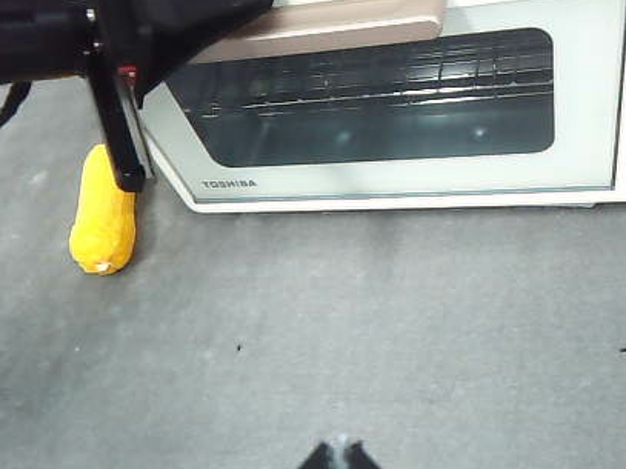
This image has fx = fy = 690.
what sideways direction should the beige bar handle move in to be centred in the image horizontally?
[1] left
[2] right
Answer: 1
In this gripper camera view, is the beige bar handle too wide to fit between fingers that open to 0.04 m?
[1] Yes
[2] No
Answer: 2
